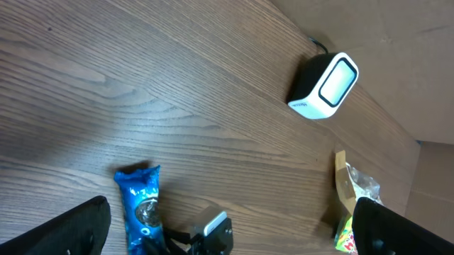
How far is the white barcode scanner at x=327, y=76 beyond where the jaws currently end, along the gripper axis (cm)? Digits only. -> 35.1
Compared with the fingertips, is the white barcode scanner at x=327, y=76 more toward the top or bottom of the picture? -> top
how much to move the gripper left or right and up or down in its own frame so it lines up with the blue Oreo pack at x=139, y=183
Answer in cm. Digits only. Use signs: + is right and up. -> -11.3, -12.0
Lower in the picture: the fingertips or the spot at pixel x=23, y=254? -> the spot at pixel x=23, y=254
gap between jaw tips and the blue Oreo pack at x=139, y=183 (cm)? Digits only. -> 23.1
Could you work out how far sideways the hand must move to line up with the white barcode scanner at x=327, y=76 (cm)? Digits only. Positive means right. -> 18.3
